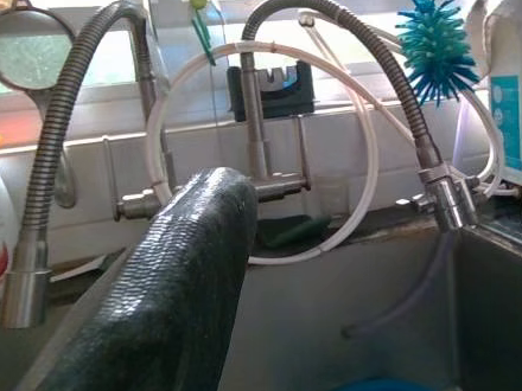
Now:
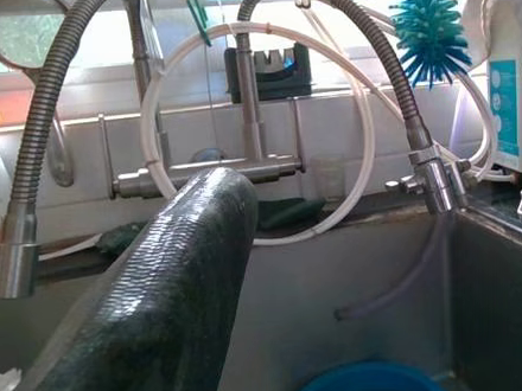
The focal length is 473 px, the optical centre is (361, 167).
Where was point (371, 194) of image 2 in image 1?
[376, 210]
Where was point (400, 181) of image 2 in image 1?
[411, 200]
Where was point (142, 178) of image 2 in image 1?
[148, 198]
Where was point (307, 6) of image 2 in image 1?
[311, 25]
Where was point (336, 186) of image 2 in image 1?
[340, 202]
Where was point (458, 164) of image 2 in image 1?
[467, 181]
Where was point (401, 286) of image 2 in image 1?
[407, 302]
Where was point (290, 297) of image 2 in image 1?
[296, 317]
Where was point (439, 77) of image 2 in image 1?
[447, 95]
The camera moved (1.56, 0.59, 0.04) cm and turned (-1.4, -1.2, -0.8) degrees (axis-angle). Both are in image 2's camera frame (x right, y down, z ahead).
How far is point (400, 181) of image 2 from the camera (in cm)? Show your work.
Same point in image 1: (411, 200)
Lens distortion: small
With the camera's turn undone = (411, 200) rotated by (1.4, 1.2, 0.8) degrees = (421, 189)
Shift in x = 421 - 400 = 21 px
Pixels from centre = 421 - 361 = 60 px
Depth = (focal length * move right - pixels from centre * move ahead) / shift = (473 * 1.56 - 60 * 0.04) / 21 = (737.88 - 2.4) / 21 = 735.48 / 21 = 35.0 cm
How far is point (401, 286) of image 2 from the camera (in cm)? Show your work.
Same point in image 1: (407, 302)
Lens distortion: small
With the camera's turn undone = (407, 302) rotated by (1.4, 1.2, 0.8) degrees = (415, 291)
Shift in x = 415 - 401 = 14 px
Pixels from centre = 415 - 361 = 54 px
Depth = (focal length * move right - pixels from centre * move ahead) / shift = (473 * 1.56 - 54 * 0.04) / 14 = (737.88 - 2.16) / 14 = 735.72 / 14 = 52.6 cm
